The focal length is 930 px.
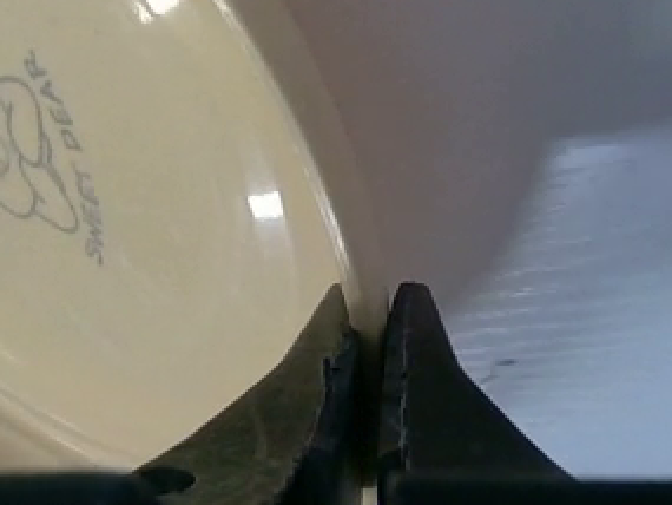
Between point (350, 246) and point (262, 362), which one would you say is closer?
point (350, 246)

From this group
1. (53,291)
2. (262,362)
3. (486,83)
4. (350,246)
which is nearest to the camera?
(350,246)

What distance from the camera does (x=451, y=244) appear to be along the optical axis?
17.4 centimetres

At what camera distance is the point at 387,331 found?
0.12m

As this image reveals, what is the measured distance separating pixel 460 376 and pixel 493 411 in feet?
0.03

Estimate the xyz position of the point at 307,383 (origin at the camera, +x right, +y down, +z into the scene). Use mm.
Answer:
(-3, 14, 102)

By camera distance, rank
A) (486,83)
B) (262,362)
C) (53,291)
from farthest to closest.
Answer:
(53,291) > (262,362) > (486,83)

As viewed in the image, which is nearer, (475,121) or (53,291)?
(475,121)

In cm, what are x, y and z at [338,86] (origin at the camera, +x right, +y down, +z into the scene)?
(0.1, -3.0, 16.5)

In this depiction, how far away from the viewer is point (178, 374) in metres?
0.19

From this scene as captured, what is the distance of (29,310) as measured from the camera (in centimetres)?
20.7

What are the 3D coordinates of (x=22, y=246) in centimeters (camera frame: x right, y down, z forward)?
(-6.4, -0.1, 19.6)

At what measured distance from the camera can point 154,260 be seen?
0.18 m

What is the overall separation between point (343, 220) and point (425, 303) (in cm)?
1.8

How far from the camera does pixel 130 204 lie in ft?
0.56

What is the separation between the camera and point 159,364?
0.19m

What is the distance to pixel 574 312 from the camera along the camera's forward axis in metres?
0.17

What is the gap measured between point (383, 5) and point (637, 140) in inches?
1.88

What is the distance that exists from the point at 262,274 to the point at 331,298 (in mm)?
31

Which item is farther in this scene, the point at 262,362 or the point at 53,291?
the point at 53,291

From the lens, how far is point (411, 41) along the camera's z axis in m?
0.15

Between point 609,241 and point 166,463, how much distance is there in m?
0.10

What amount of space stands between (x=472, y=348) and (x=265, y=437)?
0.350 ft
